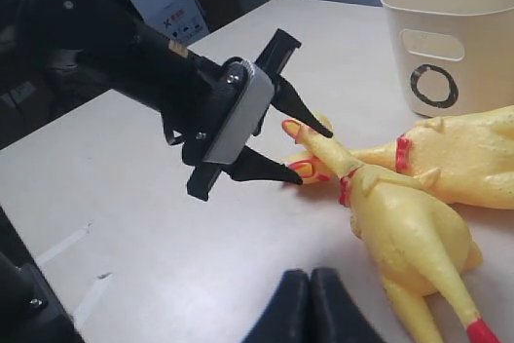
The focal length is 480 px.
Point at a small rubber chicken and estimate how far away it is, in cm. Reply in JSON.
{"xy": [421, 244], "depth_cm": 34.0}
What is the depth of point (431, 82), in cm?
54.1
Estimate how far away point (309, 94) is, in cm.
72.6
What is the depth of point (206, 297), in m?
0.462
